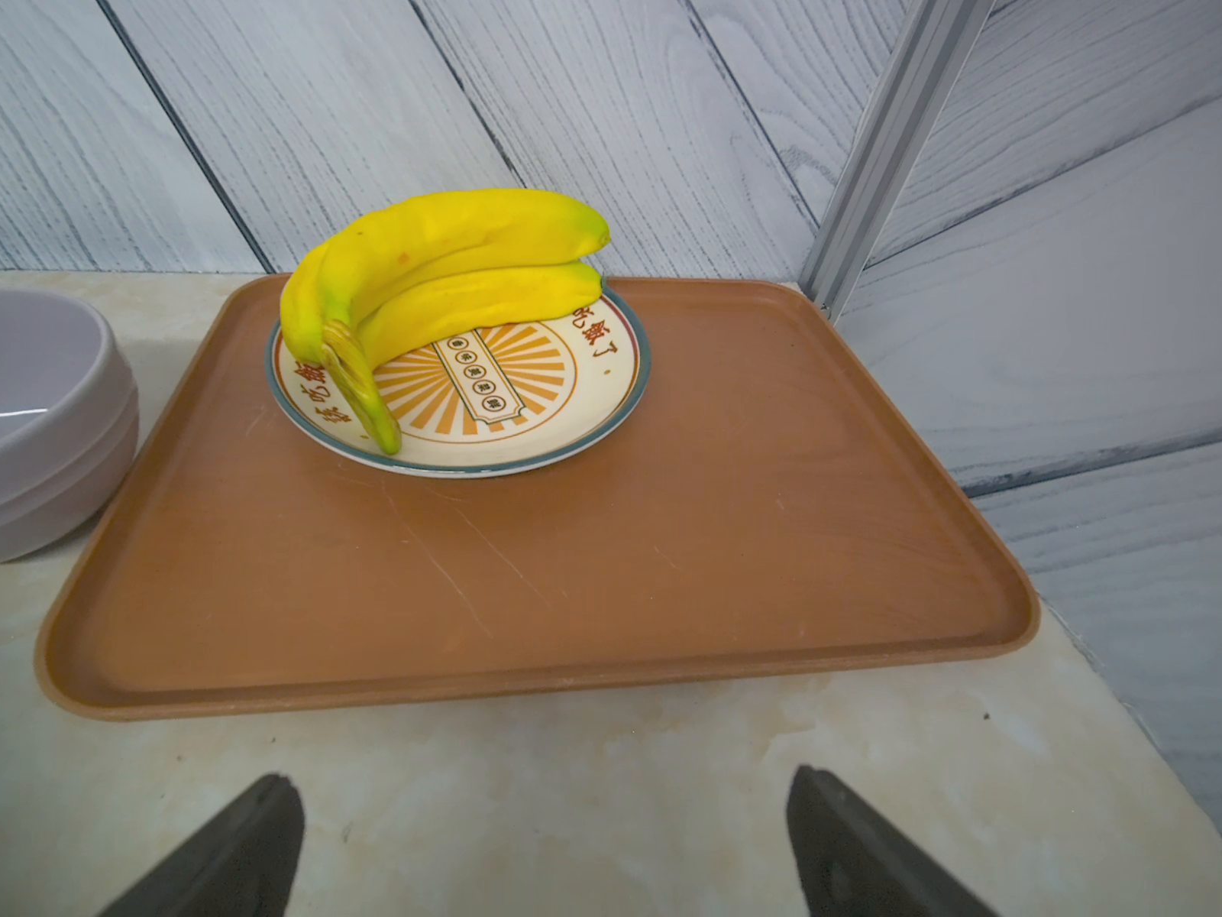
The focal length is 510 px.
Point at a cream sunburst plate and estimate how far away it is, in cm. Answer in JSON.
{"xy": [504, 399], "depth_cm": 27.0}
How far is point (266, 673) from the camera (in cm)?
17.7
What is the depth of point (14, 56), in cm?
30.1
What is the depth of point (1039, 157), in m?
0.28
